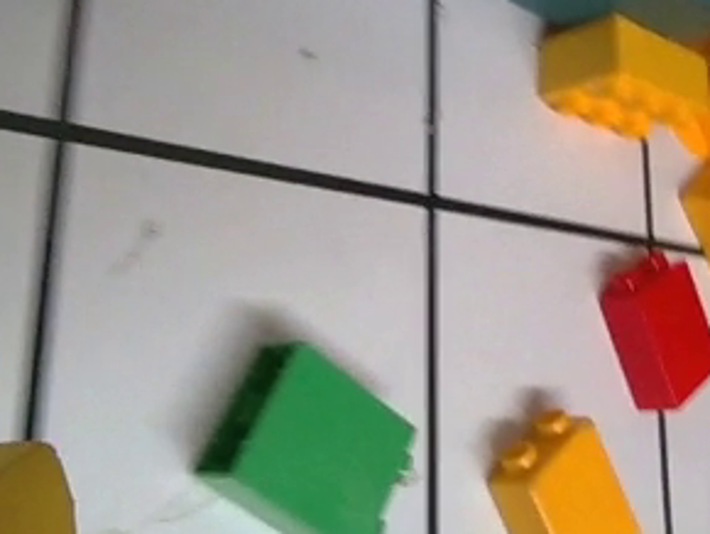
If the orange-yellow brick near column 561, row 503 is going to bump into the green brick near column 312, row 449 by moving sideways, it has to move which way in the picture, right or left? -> Left
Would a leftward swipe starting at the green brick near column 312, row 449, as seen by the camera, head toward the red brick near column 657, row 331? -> No
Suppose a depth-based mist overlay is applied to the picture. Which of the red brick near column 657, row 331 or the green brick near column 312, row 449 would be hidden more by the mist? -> The red brick
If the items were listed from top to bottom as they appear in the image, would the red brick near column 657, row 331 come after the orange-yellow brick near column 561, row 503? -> No
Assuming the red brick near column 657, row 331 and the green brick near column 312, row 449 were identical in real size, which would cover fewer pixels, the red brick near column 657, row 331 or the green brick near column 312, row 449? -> The red brick
